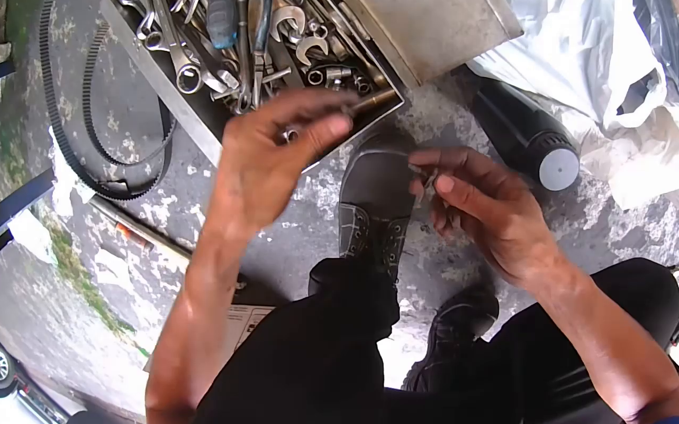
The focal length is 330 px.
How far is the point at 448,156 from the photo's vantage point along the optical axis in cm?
26.0

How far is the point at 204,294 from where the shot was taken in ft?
0.861

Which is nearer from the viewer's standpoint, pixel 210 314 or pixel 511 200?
pixel 511 200

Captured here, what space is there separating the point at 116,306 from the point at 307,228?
30.47 inches

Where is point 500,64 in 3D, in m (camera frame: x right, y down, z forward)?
(0.182, -0.173, 0.318)

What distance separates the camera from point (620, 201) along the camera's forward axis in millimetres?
292

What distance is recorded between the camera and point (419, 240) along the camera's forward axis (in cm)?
54.7

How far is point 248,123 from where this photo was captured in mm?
223

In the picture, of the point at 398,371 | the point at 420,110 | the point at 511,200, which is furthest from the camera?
the point at 398,371

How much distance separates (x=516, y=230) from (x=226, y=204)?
224 millimetres

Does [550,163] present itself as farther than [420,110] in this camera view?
No

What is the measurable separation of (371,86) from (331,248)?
308mm

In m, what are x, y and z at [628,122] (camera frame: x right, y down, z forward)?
(0.324, -0.108, 0.252)

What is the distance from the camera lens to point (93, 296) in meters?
0.841

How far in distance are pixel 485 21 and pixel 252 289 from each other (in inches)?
23.24

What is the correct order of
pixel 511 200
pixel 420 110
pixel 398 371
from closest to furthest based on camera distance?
pixel 511 200
pixel 420 110
pixel 398 371

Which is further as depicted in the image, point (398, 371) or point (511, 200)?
point (398, 371)

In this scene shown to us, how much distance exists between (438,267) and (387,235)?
181 millimetres

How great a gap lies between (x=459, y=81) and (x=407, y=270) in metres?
0.341

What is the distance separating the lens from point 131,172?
0.561 m

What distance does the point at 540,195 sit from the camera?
1.500 ft

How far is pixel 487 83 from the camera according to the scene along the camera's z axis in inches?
14.80

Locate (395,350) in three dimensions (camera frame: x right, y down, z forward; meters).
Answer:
(0.127, 0.322, 0.703)
